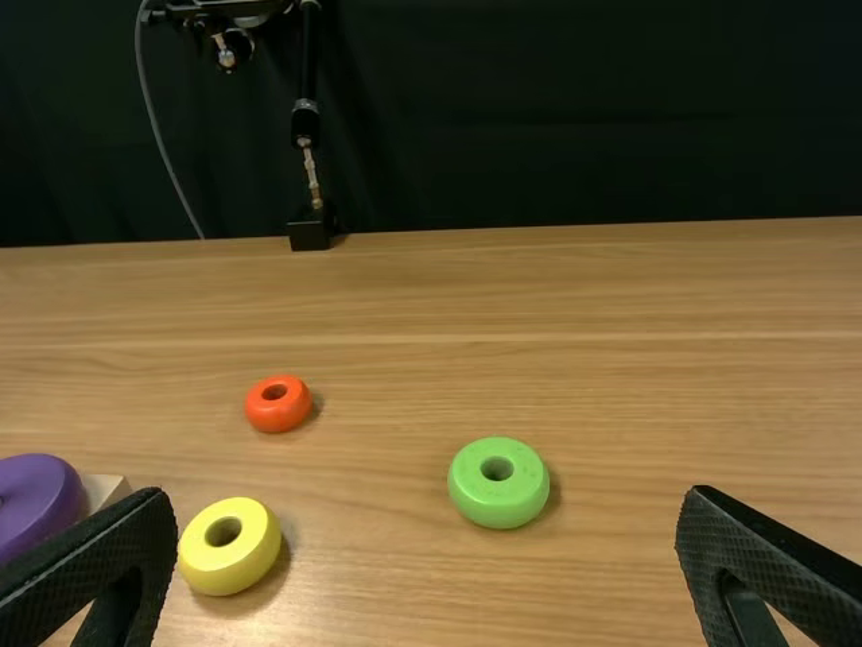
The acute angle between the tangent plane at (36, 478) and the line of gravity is 88°.
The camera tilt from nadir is 59°.
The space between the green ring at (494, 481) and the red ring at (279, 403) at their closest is 4.4 in.
